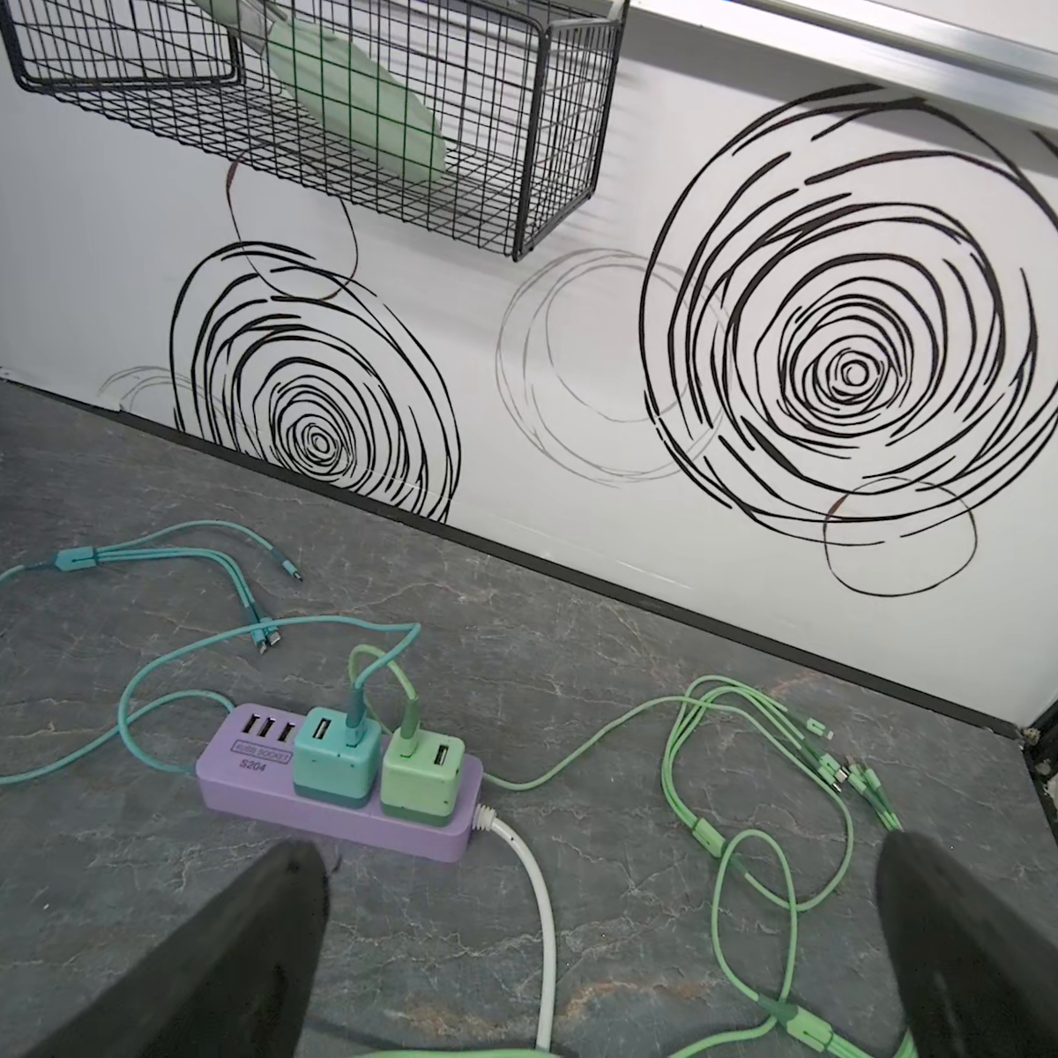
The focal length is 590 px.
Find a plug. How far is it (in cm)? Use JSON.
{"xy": [333, 758], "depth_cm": 31.1}
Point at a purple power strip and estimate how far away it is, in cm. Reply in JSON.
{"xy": [245, 780], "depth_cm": 33.6}
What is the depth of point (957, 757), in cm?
50.3
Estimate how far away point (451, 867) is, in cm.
35.5
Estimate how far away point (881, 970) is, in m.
0.36
